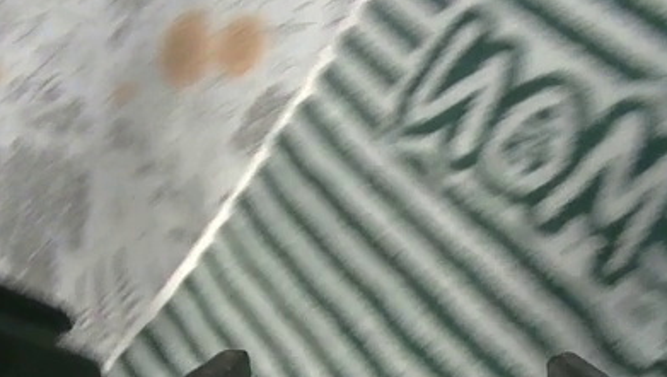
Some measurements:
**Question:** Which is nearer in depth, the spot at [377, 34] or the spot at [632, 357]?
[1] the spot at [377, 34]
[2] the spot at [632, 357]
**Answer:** 2

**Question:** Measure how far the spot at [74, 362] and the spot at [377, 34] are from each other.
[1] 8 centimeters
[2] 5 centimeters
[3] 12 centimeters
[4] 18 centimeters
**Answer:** 4

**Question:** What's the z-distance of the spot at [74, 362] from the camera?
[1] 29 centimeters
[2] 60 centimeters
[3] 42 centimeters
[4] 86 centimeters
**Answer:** 1

